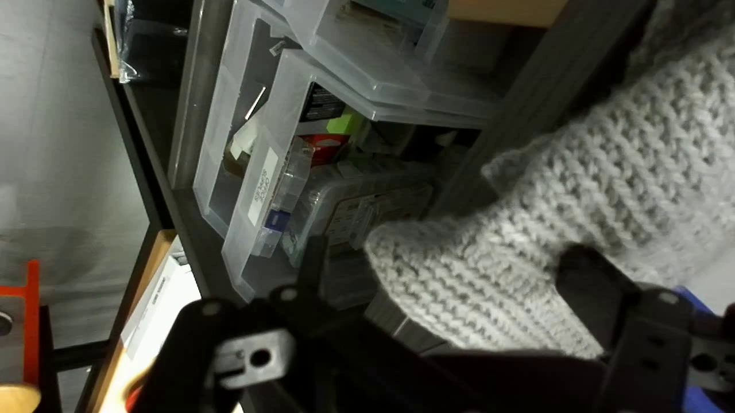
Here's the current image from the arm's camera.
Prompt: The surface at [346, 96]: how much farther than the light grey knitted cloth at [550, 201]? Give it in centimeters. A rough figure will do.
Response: Roughly 18 centimetres.

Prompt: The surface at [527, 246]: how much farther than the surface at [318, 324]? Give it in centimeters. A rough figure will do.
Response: Roughly 5 centimetres.

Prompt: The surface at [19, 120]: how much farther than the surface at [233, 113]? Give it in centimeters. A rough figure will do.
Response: Roughly 91 centimetres.

